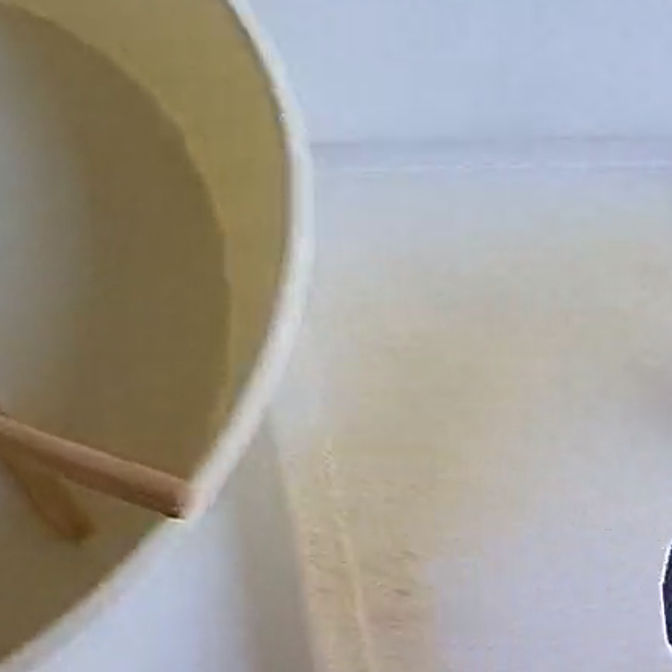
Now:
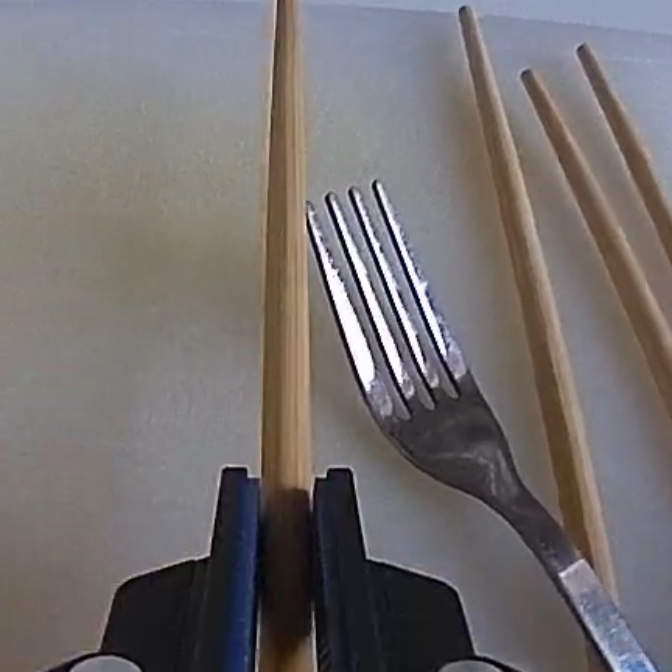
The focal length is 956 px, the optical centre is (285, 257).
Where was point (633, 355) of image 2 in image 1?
out of view
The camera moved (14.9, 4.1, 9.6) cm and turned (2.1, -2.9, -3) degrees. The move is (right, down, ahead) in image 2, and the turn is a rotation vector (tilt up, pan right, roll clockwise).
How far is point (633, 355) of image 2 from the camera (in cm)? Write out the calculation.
In image 1: out of view, so can't triangulate
Estimated depth: about 18.7 cm
